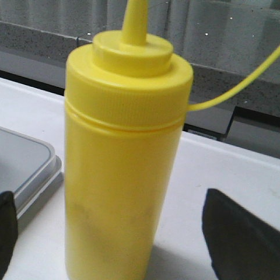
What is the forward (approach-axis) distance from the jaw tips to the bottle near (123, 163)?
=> around 0.019 meters
